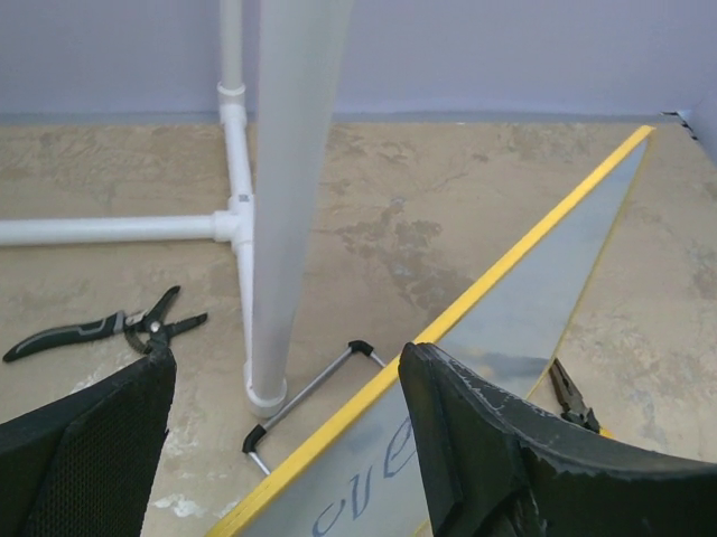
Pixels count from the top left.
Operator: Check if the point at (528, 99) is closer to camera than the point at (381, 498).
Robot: No.
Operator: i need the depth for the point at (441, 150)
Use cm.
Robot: Approx. 66.9 cm.
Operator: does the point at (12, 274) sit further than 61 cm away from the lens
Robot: No.
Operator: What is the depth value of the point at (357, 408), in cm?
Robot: Approx. 16.0 cm.
